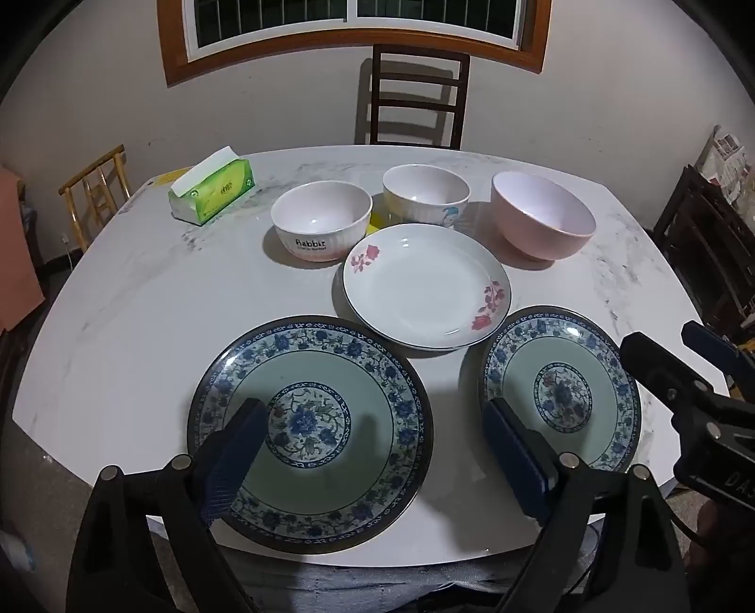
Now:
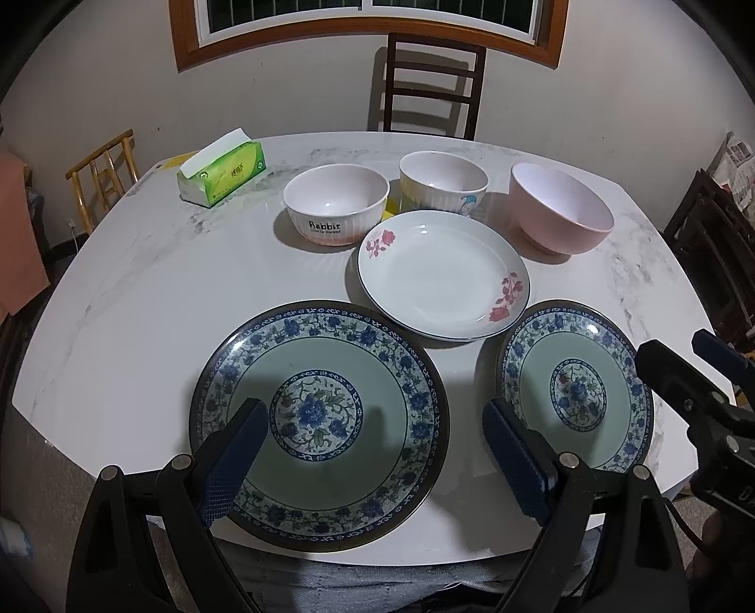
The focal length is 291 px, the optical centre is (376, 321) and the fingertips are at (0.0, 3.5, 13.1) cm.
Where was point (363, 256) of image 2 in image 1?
[348, 271]
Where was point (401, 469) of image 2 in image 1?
[389, 473]
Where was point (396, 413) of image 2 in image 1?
[383, 420]
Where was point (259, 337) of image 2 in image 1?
[251, 352]
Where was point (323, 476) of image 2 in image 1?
[315, 482]
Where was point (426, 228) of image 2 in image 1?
[408, 241]
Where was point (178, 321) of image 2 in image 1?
[174, 339]
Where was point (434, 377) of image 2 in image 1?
[418, 386]
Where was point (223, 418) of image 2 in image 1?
[219, 430]
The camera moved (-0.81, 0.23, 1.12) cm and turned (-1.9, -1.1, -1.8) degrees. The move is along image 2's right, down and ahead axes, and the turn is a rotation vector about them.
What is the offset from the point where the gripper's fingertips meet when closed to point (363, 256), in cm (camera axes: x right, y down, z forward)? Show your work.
In image 1: (348, 271)
Lens distortion: small
With the camera's turn undone = (348, 271) rotated by (1.9, 1.1, 1.8) degrees = (355, 260)
Parallax in x = 355 - 363 = -8 px, too small to triangulate
Depth ~ 27.3 cm
Right of the camera = (x - centre x) * depth / focal length = (363 - 376) * 27.3 / 291 = -1.2 cm
Down from the camera = (y - centre y) * depth / focal length = (256 - 321) * 27.3 / 291 = -6.1 cm
Offset = (right, down, depth) - fingertips = (-1.2, -6.1, 27.3) - (0.0, 3.5, 13.1) = (-1.2, -9.6, 14.2) cm
Between the fingers? no
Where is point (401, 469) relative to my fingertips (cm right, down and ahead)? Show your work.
In image 1: (389, 473)
Lens distortion: too large to triangulate
Depth ~ 18.2 cm
Right of the camera ~ 1.7 cm
Down from the camera ~ 10.3 cm
Offset = (right, down, depth) - fingertips = (1.7, 10.3, 18.2) - (0.0, 3.5, 13.1) = (1.7, 6.8, 5.1) cm
Between the fingers? no
